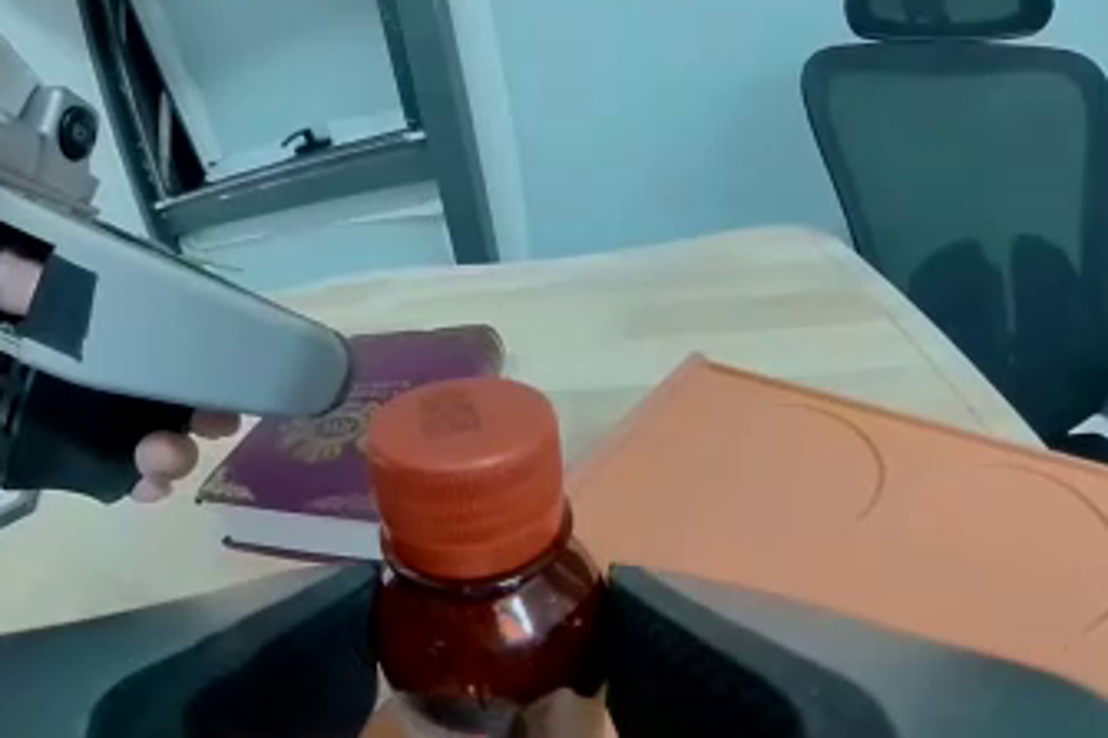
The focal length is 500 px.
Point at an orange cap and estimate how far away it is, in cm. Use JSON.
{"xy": [468, 484], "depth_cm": 8.0}
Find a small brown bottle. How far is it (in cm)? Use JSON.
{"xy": [491, 643], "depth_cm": 8.6}
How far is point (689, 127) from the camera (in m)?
0.912
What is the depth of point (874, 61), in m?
0.530
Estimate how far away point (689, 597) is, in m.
0.085
